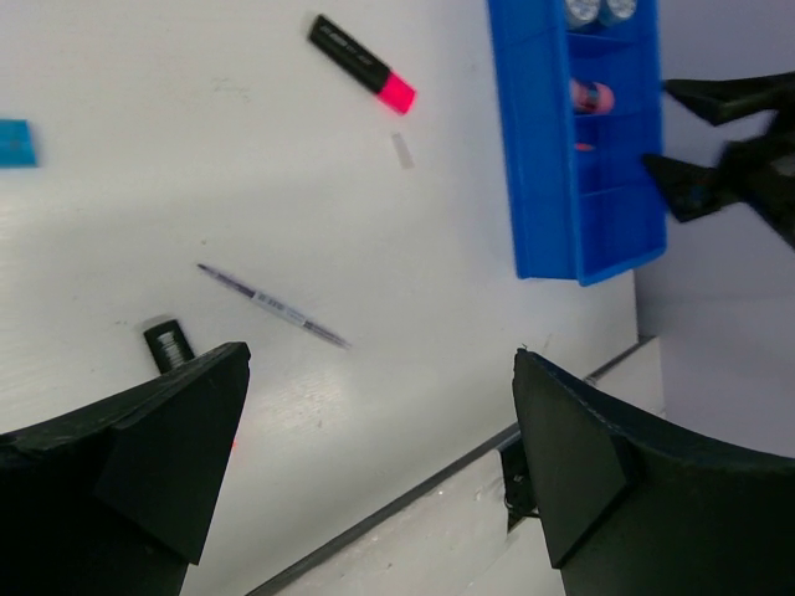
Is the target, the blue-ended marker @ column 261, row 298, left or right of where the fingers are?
Left

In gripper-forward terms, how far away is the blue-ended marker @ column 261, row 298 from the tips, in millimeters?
157 mm

